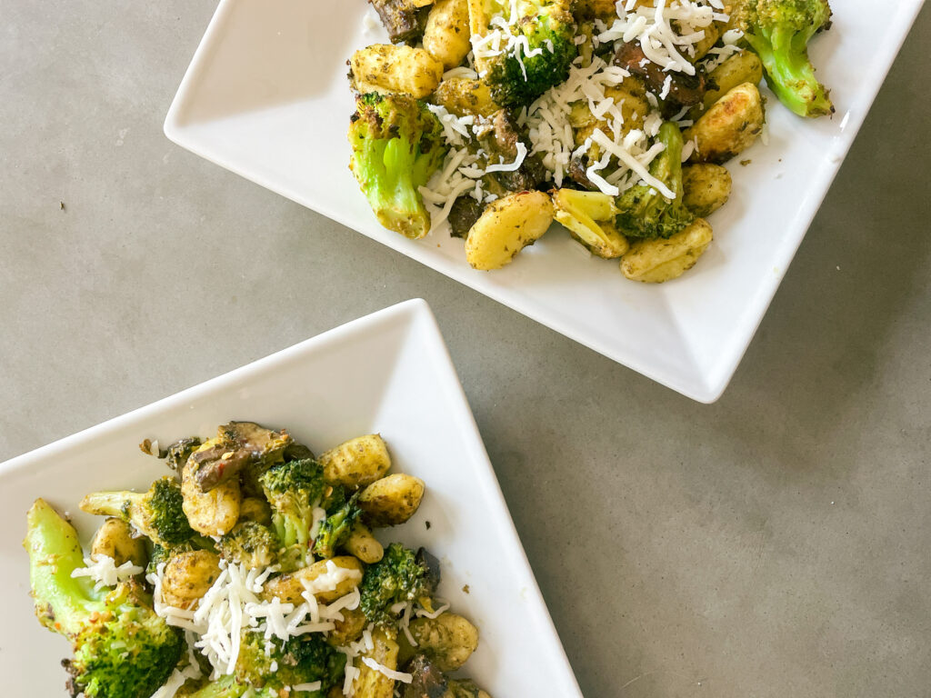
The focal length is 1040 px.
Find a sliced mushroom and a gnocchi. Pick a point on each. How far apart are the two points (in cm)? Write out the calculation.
Sliced mushroom: at (662, 79), depth ~ 31.6 cm
Gnocchi: at (666, 254), depth ~ 32.6 cm
Offset across the image ~ 5.2 cm
Depth offset = 32.6 - 31.6 = 1.0 cm
Straight-line distance = sqrt(offset across the image**2 + depth offset**2) = sqrt(5.2**2 + 1.0**2) = 5.3 cm
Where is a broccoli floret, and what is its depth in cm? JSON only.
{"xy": [395, 157], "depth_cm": 32.5}
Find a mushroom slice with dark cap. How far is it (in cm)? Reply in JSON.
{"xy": [237, 453], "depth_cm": 32.5}
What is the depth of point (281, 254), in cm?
39.2
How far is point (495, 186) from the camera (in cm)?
33.2
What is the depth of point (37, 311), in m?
0.399
